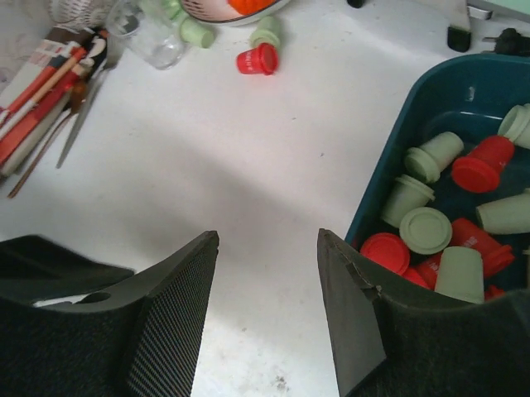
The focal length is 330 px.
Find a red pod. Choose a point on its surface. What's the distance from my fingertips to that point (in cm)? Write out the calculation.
Where the fingertips would meet: pixel (254, 240), depth ≈ 14.9 cm
Red pod: pixel (477, 169), depth ≈ 25.5 cm
Forward = object depth − fingertip depth = 25.5 − 14.9 = 10.6 cm
Right of the fingertips ≈ 17.2 cm
Down from the fingertips ≈ -4.2 cm
Distance = √(forward² + right² + down²) = √(10.6² + 17.2² + (-4.2)²) = 20.6 cm
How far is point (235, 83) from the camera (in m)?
0.410
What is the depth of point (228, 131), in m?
0.390
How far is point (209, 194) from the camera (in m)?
0.371
